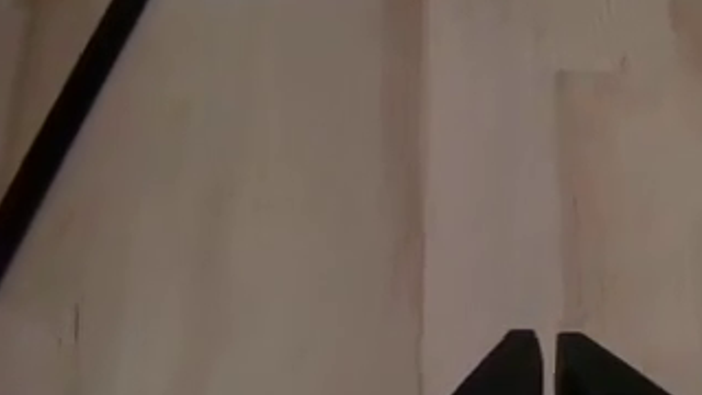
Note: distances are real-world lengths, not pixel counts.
Input: For the log: distance between point x=639, y=295 and point x=338, y=391? Reply in plain English.
Output: The distance is about 10.2 cm.
Input: How far off is point x=639, y=295 from whoever took this picture? Reply in plain English.
Output: Close to 22.0 cm.
Input: Point x=380, y=194 — depth? Reply in plain English.
Output: It's about 24.0 cm away.
